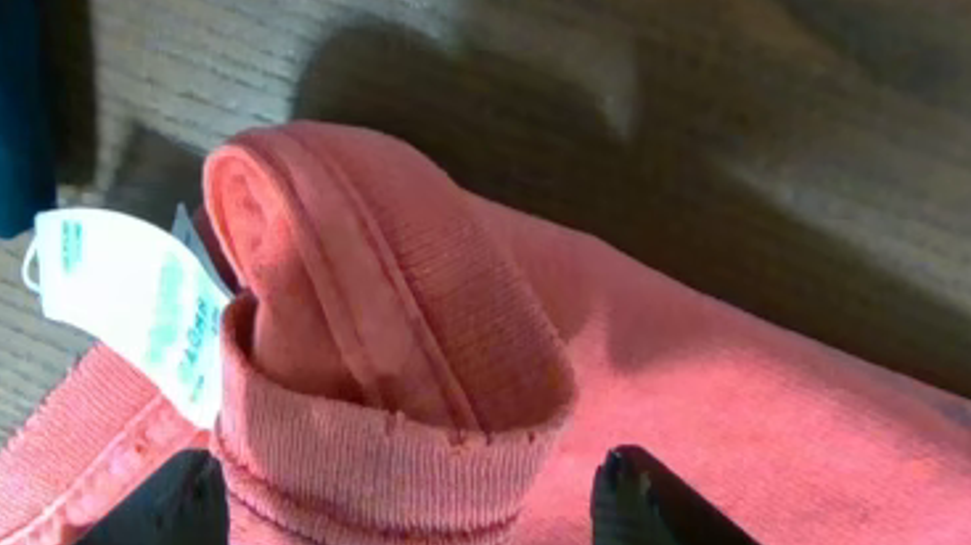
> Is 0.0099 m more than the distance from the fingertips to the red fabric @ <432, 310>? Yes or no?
no
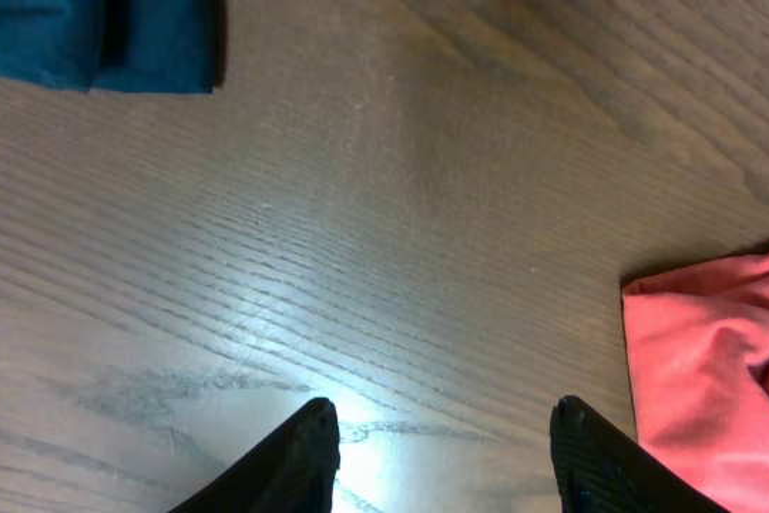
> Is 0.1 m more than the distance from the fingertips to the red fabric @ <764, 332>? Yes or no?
no
